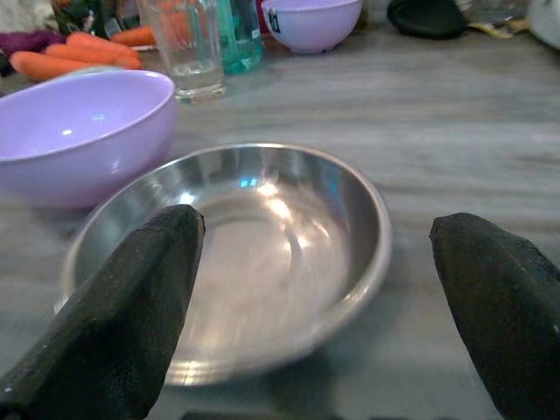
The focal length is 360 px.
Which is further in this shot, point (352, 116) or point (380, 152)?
point (352, 116)

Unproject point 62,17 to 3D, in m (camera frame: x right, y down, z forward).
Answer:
(-0.342, -0.296, 0.554)

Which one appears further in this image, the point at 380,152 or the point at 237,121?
the point at 237,121

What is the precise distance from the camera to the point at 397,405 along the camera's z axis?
0.115 m

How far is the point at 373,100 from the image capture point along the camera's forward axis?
1.055 feet

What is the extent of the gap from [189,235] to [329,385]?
2.99 inches

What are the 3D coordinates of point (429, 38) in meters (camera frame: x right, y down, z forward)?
(0.192, -0.216, 0.454)

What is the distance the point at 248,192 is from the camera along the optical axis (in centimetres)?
19.8

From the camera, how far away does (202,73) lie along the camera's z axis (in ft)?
1.183

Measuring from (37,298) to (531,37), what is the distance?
1.726ft

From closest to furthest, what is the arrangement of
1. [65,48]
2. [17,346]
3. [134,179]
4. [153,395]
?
1. [153,395]
2. [17,346]
3. [134,179]
4. [65,48]

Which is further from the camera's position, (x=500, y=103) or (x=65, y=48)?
(x=65, y=48)

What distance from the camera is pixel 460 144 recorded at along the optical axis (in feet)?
0.792

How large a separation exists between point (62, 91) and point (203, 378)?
0.806 ft

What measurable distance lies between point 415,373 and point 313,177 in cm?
10.0

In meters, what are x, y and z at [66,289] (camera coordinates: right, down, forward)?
(-0.094, 0.037, 0.156)

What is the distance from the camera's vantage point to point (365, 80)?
1.194ft

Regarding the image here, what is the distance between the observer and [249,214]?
19.3cm

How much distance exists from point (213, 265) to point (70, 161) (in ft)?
0.286

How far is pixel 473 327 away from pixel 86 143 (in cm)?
18.0

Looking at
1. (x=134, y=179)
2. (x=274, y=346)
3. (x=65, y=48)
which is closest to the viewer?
(x=274, y=346)

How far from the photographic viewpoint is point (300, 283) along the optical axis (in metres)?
0.158

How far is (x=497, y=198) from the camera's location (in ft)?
0.634
